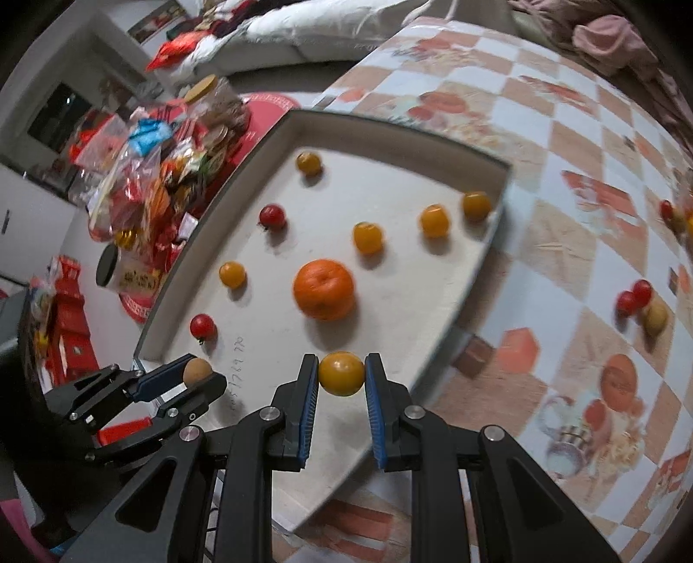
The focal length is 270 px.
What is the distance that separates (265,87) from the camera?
1231 mm

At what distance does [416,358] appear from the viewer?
0.159m

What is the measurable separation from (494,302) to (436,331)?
45 mm

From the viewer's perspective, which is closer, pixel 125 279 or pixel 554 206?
pixel 554 206

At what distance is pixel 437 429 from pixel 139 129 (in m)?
0.904

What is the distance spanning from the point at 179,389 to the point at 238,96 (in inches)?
29.74

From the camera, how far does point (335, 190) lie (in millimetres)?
207

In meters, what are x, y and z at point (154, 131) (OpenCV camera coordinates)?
(-0.534, -0.473, 0.517)

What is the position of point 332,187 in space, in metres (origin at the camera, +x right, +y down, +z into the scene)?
(-0.006, -0.090, 0.209)

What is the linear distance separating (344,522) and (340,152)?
1.001ft

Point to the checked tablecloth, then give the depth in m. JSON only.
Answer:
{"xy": [563, 243], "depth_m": 0.144}

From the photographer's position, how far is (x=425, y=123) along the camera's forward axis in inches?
8.00

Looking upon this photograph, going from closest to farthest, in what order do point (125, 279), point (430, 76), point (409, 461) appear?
point (409, 461), point (430, 76), point (125, 279)

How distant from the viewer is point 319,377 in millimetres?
117

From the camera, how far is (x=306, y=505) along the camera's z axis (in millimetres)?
151

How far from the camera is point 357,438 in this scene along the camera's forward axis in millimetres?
156

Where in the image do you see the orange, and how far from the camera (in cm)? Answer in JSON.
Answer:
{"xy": [324, 289], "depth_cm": 15.1}

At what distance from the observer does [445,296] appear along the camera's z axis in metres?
0.163

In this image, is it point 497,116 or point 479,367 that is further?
point 497,116

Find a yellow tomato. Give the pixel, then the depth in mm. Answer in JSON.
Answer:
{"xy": [341, 373], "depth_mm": 111}
